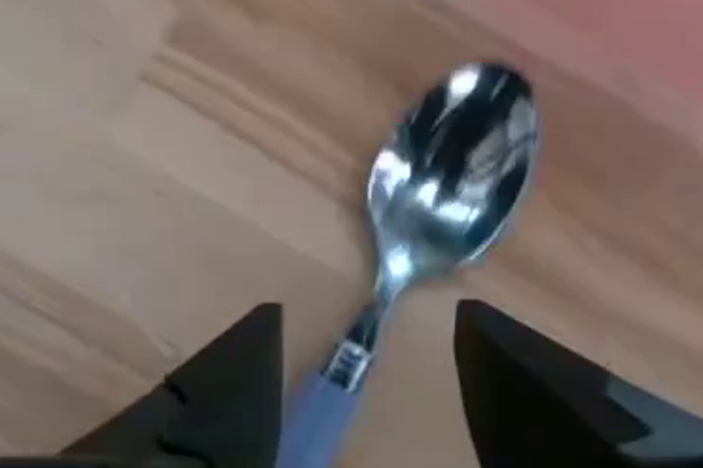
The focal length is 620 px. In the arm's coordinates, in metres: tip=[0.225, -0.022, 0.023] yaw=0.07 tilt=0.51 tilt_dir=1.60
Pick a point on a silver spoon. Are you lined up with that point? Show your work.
Silver spoon: at (455, 167)
Going straight down, the gripper lands at: (355, 323)
Error right in the picture ≈ 0.024 m
Error up in the picture ≈ 0.036 m
Picture right, in the arm's axes = (cos(yaw), sin(yaw)) = (cos(0.07), sin(0.07)) = (0.998, 0.070)
Picture up, in the arm's axes = (-sin(yaw), cos(yaw)) = (-0.070, 0.998)
Move = error right × picture right + error up × picture up = 0.024 × (0.998, 0.070) + 0.036 × (-0.070, 0.998) = (0.021, 0.038) m
New position = tip + move = (0.225, -0.022) + (0.021, 0.038) = (0.246, 0.016) m
Length of the move = √(0.021² + 0.038²) = 0.043 m
Lined up (within 0.02 m)? 0.043 ≥ 0.02, so no
